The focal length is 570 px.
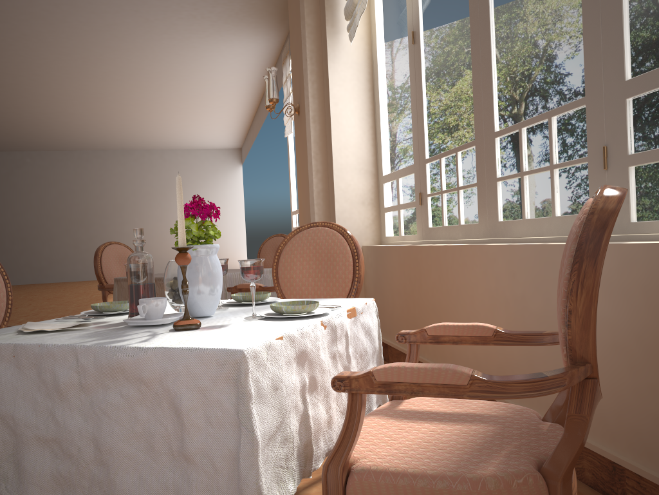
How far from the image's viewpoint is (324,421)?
124 centimetres

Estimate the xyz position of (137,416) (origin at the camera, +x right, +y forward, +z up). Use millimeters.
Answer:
(-346, 1028, -291)

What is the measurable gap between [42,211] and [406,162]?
644 inches

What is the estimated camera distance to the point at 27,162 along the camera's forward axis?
56.4ft

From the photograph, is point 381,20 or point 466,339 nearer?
point 466,339

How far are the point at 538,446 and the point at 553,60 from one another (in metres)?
1.63

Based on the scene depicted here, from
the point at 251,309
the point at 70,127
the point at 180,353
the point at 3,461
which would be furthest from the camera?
the point at 70,127

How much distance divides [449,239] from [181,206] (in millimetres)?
2260

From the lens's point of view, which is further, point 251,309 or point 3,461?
point 251,309

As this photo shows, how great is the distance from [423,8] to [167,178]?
1579 cm

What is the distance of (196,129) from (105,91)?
4.20m

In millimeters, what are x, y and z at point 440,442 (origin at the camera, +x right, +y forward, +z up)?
(224, 1154, -379)

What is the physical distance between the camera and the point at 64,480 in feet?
3.60

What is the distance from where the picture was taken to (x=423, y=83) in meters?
3.45

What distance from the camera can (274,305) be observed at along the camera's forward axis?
138 cm

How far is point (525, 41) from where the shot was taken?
93.6 inches

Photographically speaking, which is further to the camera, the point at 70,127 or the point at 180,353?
the point at 70,127

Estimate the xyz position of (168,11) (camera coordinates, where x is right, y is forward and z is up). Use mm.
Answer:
(-2139, 7602, 3226)

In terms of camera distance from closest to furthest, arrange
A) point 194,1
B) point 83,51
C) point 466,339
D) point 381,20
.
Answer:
point 466,339 < point 381,20 < point 194,1 < point 83,51

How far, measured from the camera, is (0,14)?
7.42m

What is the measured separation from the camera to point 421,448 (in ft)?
3.70

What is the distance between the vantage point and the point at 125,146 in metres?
17.2

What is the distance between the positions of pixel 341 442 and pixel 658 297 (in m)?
1.03
